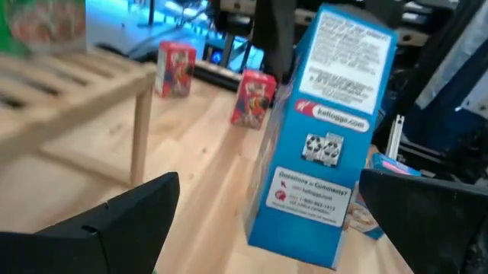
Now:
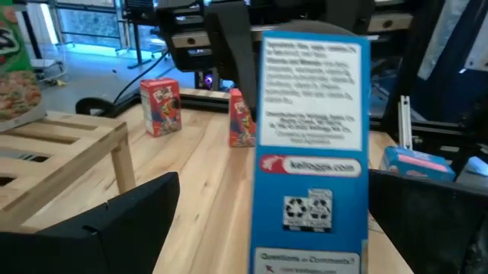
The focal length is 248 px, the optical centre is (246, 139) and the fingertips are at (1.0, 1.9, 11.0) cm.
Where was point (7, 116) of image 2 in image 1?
[56, 40]
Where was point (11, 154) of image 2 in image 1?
[55, 73]
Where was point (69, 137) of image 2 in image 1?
[107, 72]
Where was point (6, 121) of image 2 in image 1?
[55, 45]
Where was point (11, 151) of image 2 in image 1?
[55, 71]
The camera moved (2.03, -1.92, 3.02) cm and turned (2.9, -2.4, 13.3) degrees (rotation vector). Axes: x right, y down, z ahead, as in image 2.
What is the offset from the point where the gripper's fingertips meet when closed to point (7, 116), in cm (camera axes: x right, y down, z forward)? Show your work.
In image 1: (56, 40)
Lens distortion: small
Corrected for the turn = (56, 40) rotated by (-2.9, 2.4, -13.3) degrees = (59, 100)
Shift in x = 59 - 7 = 52 px
Pixels from centre = 59 - 246 = -187 px
Depth = (focal length · move right - pixels from centre · move ahead) / shift = (248 · 2.03 - (-187) · 3.02) / 52 = (503.44 - (-564.74)) / 52 = 1068.18 / 52 = 20.5 cm
Right of the camera ≈ -20.1 cm
Down from the camera ≈ -1.9 cm
Offset = (right, down, depth) - fingertips = (-20.1, -1.9, 20.5) - (1.0, 1.9, 11.0) = (-21.1, -3.8, 9.5) cm
Is that point where the fingertips would close? no
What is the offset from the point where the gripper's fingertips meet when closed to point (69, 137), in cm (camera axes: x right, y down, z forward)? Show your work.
In image 1: (107, 72)
Lens distortion: small
Corrected for the turn = (107, 72) rotated by (-2.9, 2.4, -13.3) degrees = (112, 118)
Shift in x = 112 - 69 = 43 px
Pixels from centre = 112 - 246 = -134 px
Depth = (focal length · move right - pixels from centre · move ahead) / shift = (248 · 2.03 - (-134) · 3.02) / 43 = (503.44 - (-404.68)) / 43 = 908.12 / 43 = 21.1 cm
Right of the camera ≈ -15.3 cm
Down from the camera ≈ -0.2 cm
Offset = (right, down, depth) - fingertips = (-15.3, -0.2, 21.1) - (1.0, 1.9, 11.0) = (-16.3, -2.1, 10.1) cm
Is that point where the fingertips would close? no
